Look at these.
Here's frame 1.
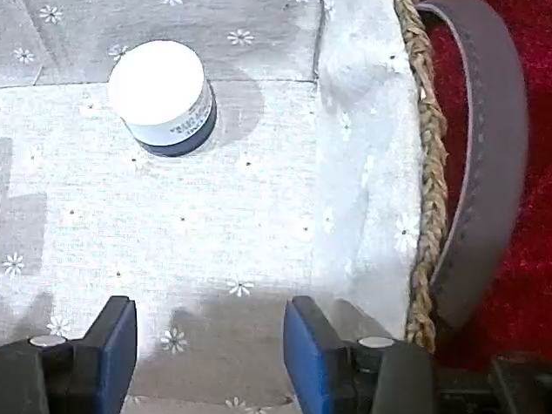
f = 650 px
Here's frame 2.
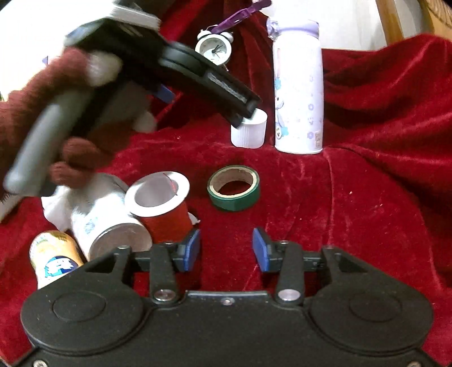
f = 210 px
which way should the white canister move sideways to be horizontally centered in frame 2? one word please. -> left
